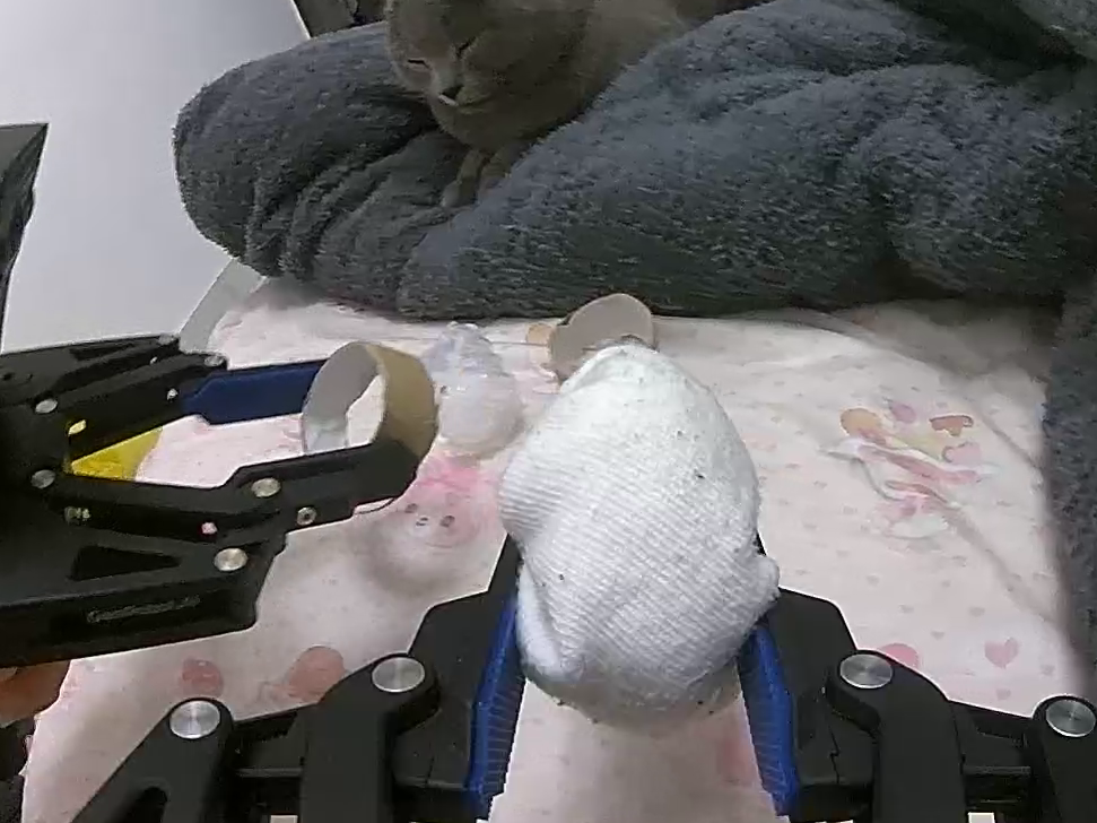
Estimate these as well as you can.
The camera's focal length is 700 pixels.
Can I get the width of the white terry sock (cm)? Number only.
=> 3
